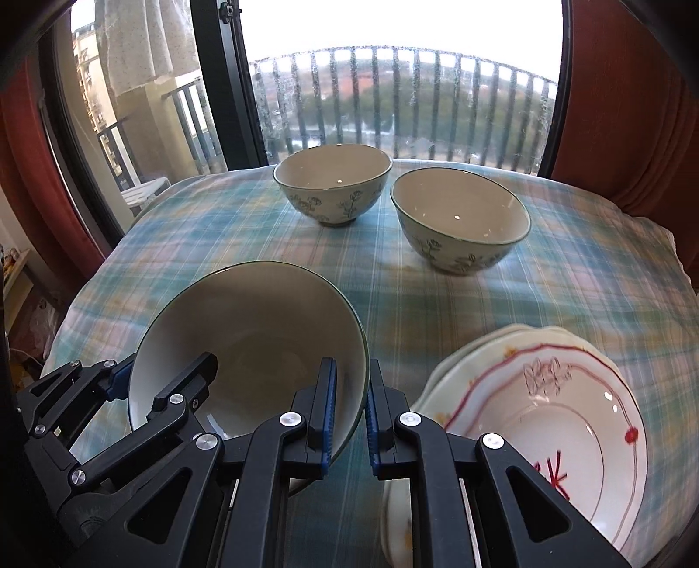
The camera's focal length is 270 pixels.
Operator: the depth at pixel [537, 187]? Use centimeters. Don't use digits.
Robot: thirty-three centimetres
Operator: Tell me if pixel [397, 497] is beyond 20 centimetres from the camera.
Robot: no
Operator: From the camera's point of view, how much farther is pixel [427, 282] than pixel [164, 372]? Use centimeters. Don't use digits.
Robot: twelve centimetres
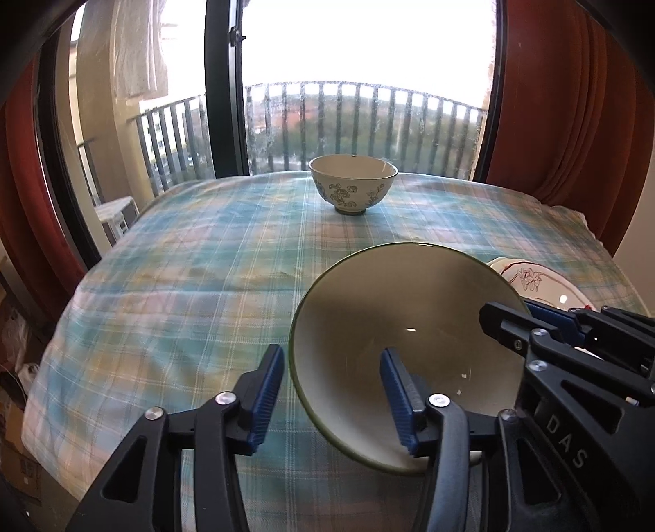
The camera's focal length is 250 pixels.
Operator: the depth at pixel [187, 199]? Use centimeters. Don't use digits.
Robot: thirty-nine centimetres
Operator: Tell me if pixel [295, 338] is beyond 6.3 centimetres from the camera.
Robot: yes
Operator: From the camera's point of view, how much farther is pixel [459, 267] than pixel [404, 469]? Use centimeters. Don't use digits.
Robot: seven centimetres
